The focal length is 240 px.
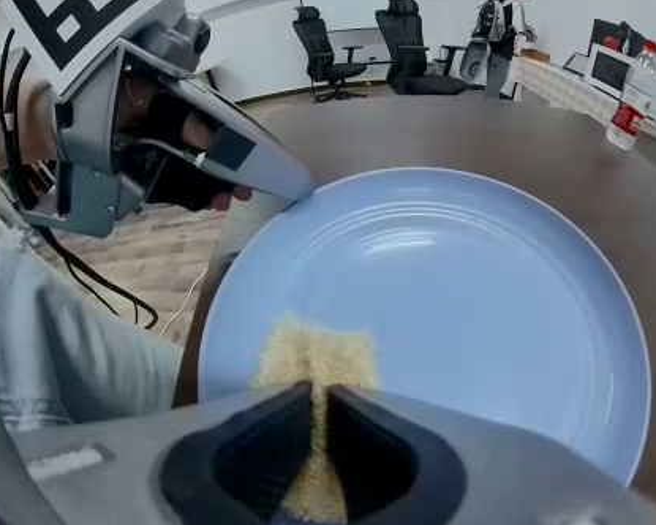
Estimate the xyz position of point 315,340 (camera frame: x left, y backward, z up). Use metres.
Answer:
(0.007, -0.125, -0.042)

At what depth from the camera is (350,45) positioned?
8.643 ft

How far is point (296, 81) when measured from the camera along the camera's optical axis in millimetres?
3083

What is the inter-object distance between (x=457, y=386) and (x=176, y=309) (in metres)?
1.285

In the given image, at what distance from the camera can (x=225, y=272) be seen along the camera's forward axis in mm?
186

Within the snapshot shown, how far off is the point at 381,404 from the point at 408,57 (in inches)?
94.43

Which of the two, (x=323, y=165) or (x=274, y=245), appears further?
(x=323, y=165)

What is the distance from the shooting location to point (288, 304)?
0.150 metres

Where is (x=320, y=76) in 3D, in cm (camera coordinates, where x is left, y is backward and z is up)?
(7.0, -244.0, 221.0)

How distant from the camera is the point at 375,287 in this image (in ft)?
0.508

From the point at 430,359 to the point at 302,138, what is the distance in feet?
1.054

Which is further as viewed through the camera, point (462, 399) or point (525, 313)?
point (525, 313)

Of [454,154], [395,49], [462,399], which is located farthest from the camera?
[395,49]

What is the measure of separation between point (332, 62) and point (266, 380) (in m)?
3.394

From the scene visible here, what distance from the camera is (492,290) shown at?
14.1 cm

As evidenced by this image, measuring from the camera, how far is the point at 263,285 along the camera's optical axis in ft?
0.488

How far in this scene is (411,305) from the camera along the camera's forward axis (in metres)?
0.144
